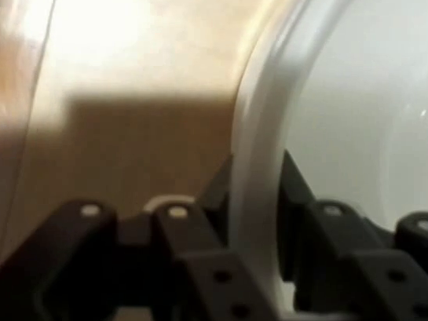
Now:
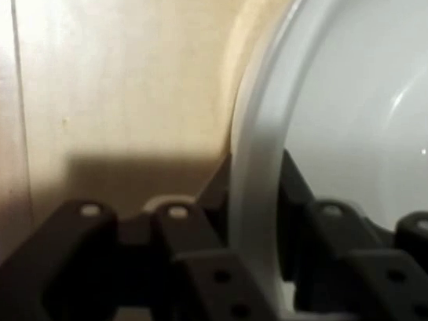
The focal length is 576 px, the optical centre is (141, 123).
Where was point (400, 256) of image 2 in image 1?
on the gripper
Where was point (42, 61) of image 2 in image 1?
hidden
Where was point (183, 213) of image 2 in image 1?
on the gripper
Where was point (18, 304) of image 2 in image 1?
on the gripper
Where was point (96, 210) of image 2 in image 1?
on the gripper
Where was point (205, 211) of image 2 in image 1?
on the gripper
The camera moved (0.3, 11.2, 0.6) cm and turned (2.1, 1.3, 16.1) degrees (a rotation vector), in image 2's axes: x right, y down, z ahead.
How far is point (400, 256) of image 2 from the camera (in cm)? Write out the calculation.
In image 1: it moves with the camera, so can't triangulate
Depth by eye ≈ 10.5 cm
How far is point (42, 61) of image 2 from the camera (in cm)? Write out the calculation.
In image 1: hidden, so can't triangulate
Depth by eye ≈ 22.3 cm
